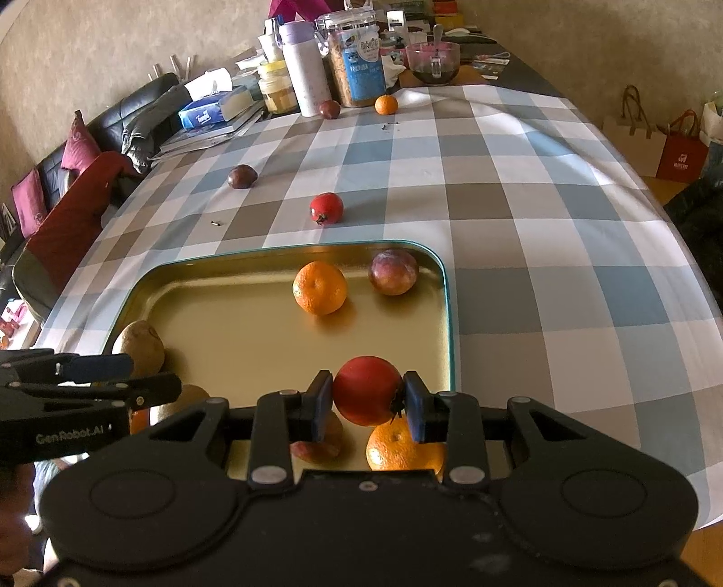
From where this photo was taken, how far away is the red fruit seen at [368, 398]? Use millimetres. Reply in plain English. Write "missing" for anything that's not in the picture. From the lens, the red fruit seen at [368, 398] is about 127 mm away.
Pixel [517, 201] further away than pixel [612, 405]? yes
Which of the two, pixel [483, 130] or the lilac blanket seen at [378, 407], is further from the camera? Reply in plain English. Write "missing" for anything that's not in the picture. missing
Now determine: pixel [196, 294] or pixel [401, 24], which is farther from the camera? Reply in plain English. Of pixel [196, 294] and pixel [401, 24], the more remote from the camera is pixel [401, 24].
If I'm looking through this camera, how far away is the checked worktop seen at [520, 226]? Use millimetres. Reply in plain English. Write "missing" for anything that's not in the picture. From the viewpoint of this photo, the checked worktop seen at [520, 226] is 294 mm away.
